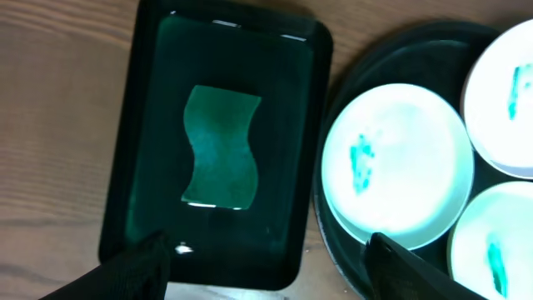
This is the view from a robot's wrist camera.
Lining my fingers up with the green sponge at pixel x=219, y=108 takes a sideways move of five centimetres to the left.
In the left-right direction, the round tray at pixel x=426, y=58 is displaced from the claw by nineteen centimetres to the right.
In the tool frame, the up-or-down offset from the tool line to the round tray at pixel x=426, y=58 is three centimetres up.
Along the tool axis, the round tray at pixel x=426, y=58 sits beyond the tool tip by twenty-seven centimetres.
